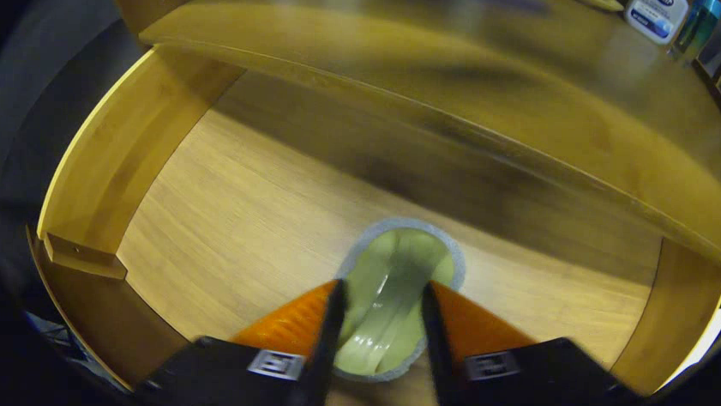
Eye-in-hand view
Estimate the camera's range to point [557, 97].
around 0.083 m
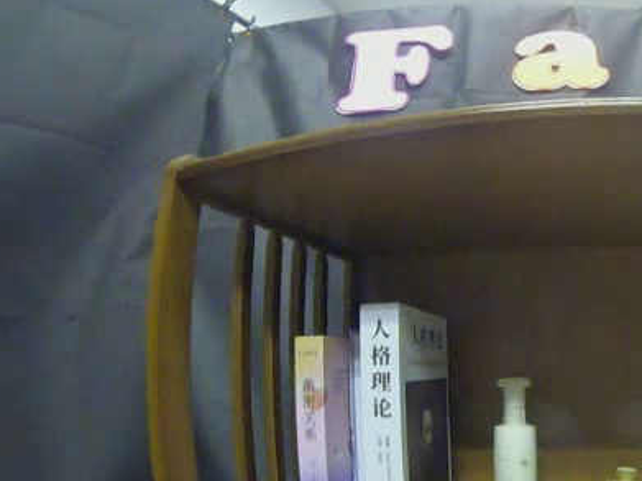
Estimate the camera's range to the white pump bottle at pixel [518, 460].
around 0.436 m
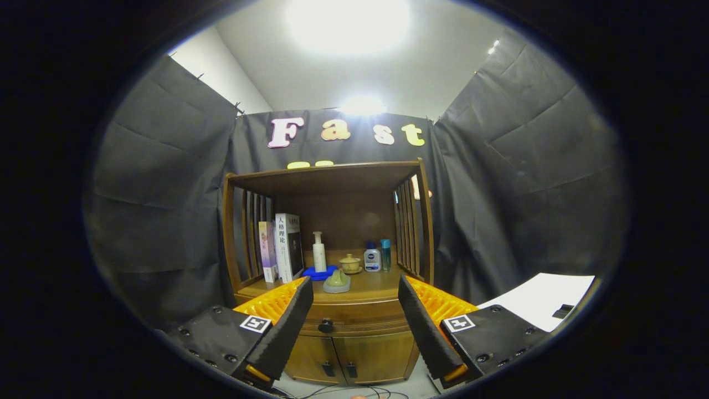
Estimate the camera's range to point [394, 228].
around 0.747 m
